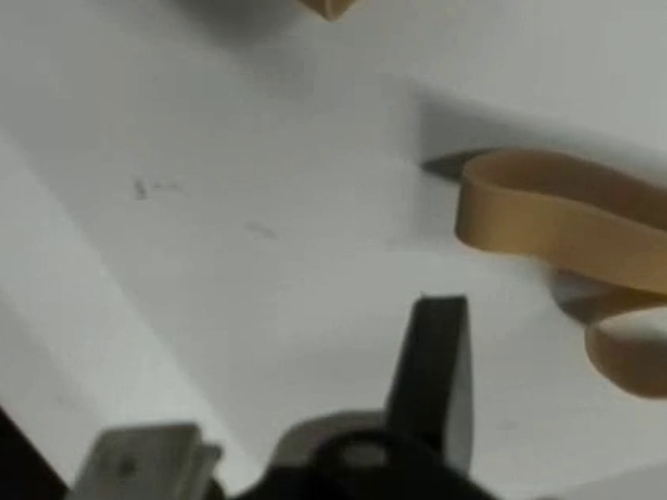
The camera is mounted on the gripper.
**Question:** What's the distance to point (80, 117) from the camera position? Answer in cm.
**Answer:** 23.4 cm

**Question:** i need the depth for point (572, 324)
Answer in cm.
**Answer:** 22.2 cm

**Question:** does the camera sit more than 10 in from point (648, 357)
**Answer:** no

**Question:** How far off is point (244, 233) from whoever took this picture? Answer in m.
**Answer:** 0.236 m

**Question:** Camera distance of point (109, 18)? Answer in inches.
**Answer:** 8.7 in

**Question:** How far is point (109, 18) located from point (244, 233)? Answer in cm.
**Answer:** 4.7 cm

